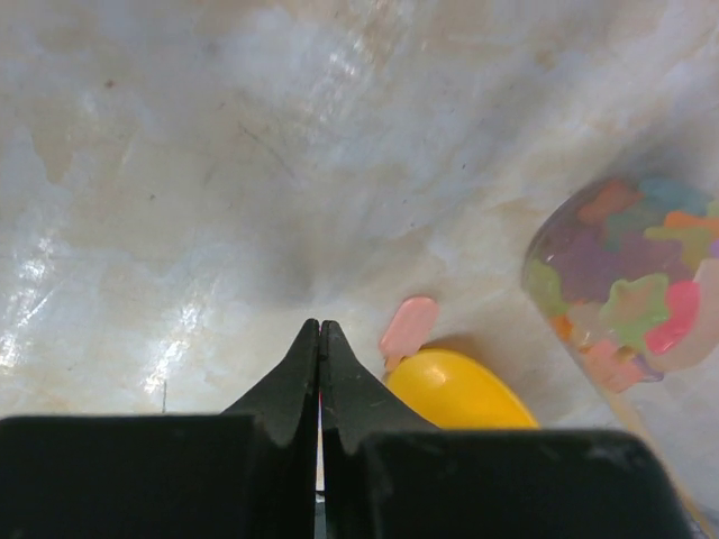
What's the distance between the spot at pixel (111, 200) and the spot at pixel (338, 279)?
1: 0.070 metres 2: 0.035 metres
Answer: 1
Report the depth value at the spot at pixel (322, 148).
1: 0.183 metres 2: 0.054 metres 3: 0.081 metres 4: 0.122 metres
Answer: 4
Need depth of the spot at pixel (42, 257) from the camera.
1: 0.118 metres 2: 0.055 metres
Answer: 1
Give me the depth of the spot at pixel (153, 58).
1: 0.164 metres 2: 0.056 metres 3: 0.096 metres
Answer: 3
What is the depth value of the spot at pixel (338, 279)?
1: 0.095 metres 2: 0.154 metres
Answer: 2
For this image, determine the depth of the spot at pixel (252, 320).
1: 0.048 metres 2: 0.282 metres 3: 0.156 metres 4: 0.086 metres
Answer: 3
